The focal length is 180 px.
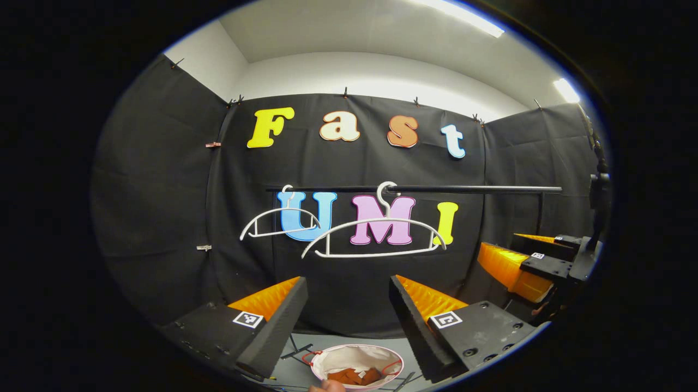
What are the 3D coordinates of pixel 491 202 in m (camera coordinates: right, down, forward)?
(1.015, 0.025, 0.934)

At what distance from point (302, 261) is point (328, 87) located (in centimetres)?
131.9

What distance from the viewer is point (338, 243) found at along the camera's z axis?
3.066 feet

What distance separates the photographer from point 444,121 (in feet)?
3.13

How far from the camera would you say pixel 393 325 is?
35.28 inches

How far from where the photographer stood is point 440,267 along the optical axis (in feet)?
3.12

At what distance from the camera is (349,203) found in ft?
3.12

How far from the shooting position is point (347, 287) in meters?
0.91

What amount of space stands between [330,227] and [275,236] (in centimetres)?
33.7

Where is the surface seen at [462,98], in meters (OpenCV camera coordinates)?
(0.932, -0.948, 0.966)

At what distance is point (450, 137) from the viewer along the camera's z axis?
95.3 centimetres

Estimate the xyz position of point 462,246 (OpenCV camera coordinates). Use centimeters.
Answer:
(76.5, 36.2, 95.7)

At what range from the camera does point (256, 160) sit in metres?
0.94

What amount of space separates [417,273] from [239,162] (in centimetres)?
137.3

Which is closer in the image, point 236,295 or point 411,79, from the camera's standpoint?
point 236,295

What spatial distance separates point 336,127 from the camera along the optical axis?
0.97m

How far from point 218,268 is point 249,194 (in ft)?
2.11

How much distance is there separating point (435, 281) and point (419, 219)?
519mm

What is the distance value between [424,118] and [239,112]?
4.265 ft
